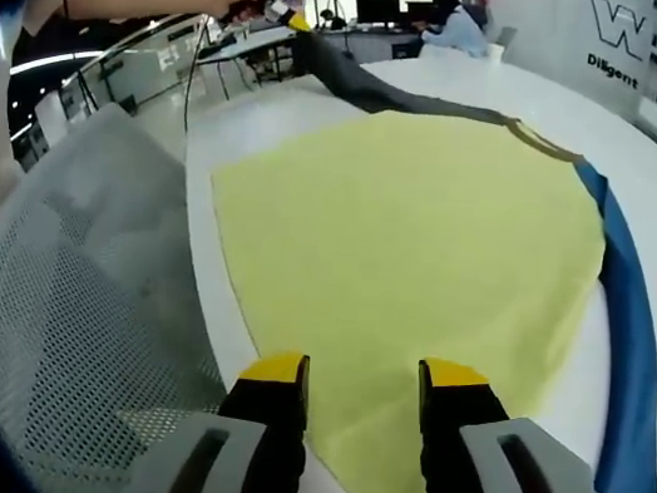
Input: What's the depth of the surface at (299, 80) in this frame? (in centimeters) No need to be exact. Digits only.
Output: 58
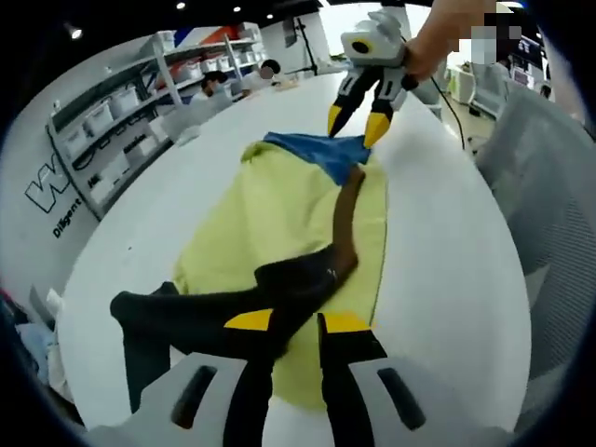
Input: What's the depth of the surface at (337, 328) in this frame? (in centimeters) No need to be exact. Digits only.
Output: 9
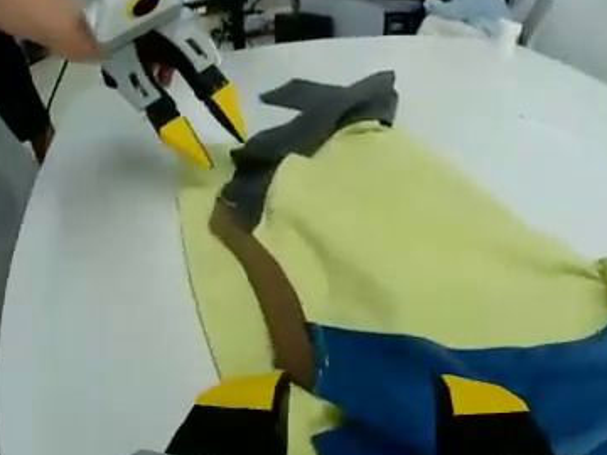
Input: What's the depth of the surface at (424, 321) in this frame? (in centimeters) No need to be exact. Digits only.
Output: 17
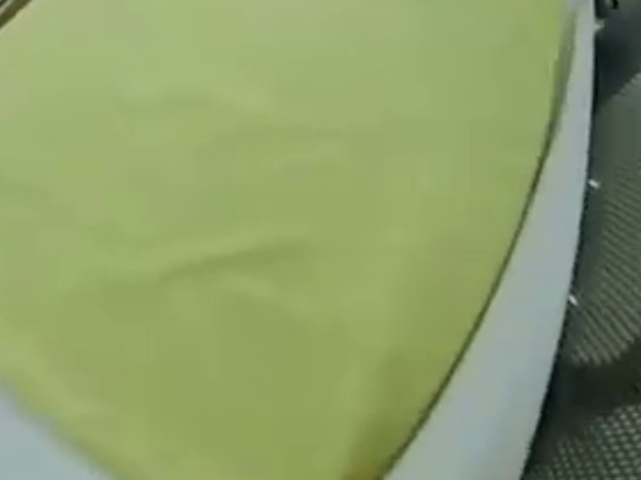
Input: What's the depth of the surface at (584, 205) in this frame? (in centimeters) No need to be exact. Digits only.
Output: 18
